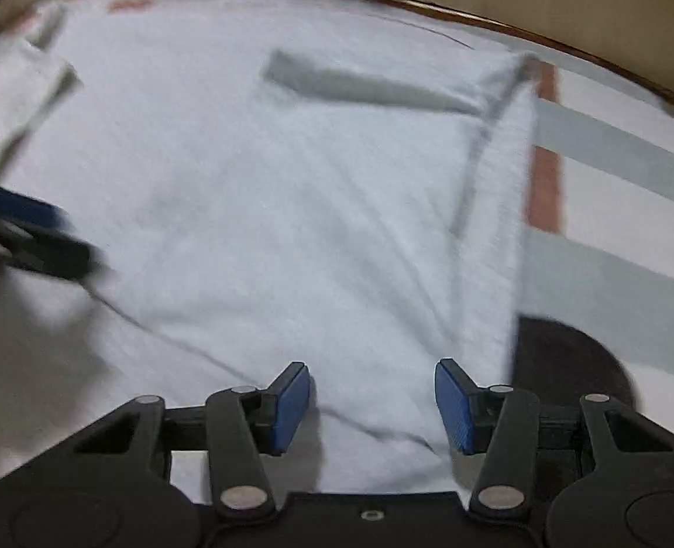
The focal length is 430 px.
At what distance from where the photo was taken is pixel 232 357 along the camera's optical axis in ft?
0.567

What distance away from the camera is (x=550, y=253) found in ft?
0.669

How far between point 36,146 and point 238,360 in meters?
0.225

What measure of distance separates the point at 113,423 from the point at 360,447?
3.98 inches

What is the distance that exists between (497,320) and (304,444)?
0.323ft

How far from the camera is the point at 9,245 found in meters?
0.128

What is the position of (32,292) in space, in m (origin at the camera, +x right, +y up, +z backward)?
(-0.160, -0.010, -0.186)

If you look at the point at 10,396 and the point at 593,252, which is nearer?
the point at 10,396

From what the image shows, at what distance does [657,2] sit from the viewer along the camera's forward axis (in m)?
0.251

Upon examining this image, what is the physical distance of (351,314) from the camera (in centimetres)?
18.4

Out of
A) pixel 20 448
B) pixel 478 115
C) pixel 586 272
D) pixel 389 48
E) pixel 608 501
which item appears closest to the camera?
pixel 608 501

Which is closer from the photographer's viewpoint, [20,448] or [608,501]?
[608,501]

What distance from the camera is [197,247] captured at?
0.659 ft

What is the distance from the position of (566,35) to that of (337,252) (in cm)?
33.2

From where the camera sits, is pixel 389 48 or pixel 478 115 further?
pixel 389 48

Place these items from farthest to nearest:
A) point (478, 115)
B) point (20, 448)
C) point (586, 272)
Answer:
point (478, 115)
point (586, 272)
point (20, 448)

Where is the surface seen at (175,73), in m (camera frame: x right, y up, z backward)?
(-0.121, 0.147, -0.282)

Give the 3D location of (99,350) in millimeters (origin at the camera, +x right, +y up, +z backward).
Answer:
(-107, -34, -172)

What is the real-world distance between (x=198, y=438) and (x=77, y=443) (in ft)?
0.096

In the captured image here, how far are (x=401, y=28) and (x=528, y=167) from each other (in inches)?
7.00

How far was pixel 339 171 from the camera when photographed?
22.7 cm

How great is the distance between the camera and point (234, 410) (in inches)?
3.51

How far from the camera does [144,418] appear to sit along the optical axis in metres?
0.080
